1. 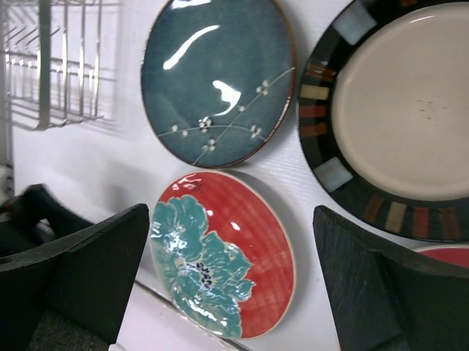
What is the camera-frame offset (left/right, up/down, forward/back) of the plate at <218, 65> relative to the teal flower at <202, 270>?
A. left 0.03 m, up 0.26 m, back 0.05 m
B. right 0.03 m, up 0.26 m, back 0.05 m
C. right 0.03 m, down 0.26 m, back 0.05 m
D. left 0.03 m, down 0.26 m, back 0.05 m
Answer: B. right 0.03 m, up 0.26 m, back 0.05 m
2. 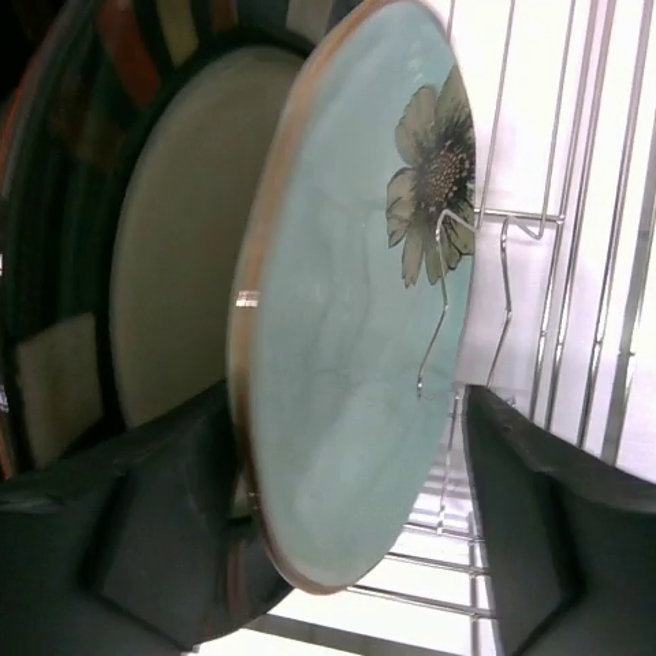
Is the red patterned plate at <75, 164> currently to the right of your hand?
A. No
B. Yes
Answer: A. No
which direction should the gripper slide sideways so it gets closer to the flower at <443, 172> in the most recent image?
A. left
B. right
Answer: B. right
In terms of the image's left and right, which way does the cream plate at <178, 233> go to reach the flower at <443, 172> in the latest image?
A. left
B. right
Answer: B. right
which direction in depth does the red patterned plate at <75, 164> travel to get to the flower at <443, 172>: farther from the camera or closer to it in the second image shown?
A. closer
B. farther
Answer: B. farther
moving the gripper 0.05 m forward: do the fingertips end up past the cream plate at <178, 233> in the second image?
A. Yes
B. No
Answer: A. Yes
